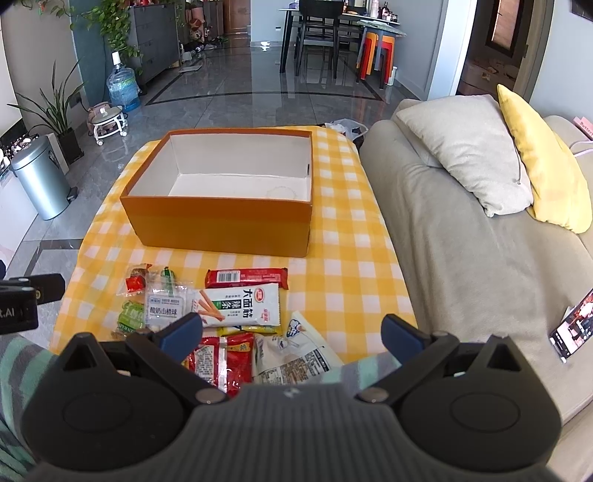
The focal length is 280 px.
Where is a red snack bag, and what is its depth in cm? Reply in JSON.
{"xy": [245, 277], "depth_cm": 40.4}
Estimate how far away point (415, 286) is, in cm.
57.8
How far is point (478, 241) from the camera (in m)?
0.49
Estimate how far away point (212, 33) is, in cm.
400.3
